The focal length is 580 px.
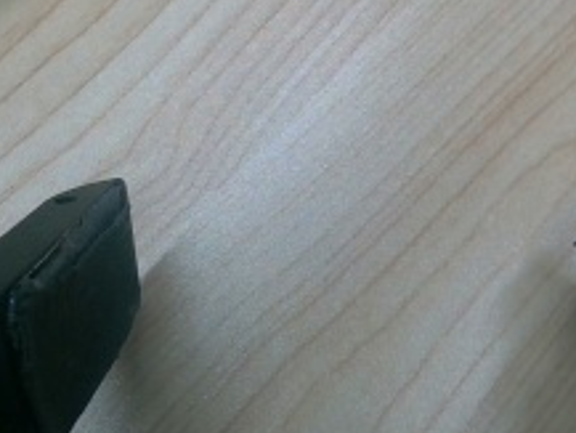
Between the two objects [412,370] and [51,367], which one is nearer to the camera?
[51,367]

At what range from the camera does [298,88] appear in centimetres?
11.8

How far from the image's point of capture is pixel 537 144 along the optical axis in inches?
4.33

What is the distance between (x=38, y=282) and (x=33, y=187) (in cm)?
5.1

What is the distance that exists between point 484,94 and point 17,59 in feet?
0.322

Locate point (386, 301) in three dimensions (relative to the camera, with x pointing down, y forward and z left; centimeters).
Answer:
(1.5, 9.8, -1.7)

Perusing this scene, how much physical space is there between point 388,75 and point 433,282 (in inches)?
1.79

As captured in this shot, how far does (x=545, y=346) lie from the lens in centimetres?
9.3

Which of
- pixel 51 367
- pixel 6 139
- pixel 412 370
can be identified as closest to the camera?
pixel 51 367

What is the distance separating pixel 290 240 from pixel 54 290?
0.045 m

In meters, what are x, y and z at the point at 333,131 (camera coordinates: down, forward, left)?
(-0.017, 0.113, -0.009)

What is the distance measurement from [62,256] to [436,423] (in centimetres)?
6.1

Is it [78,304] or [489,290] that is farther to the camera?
[489,290]

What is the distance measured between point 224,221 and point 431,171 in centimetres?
4.0

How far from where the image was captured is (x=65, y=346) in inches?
2.80

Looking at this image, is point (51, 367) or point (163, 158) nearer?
point (51, 367)

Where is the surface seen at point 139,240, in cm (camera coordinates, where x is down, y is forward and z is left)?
(0.4, 10.6, 2.7)

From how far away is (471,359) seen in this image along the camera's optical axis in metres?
0.093

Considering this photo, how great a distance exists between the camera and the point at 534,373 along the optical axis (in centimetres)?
9.2

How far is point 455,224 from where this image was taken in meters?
0.104

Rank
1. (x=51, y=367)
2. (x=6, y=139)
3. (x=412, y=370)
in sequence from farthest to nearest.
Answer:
(x=6, y=139)
(x=412, y=370)
(x=51, y=367)

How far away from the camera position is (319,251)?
10.3 cm

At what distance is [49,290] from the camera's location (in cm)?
6.8
